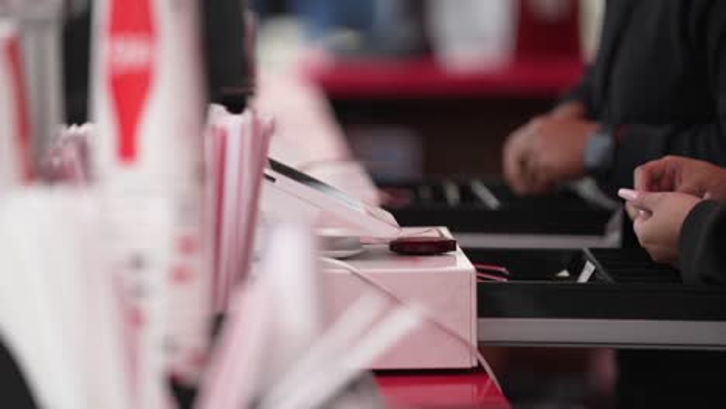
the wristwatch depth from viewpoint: 7.3 ft
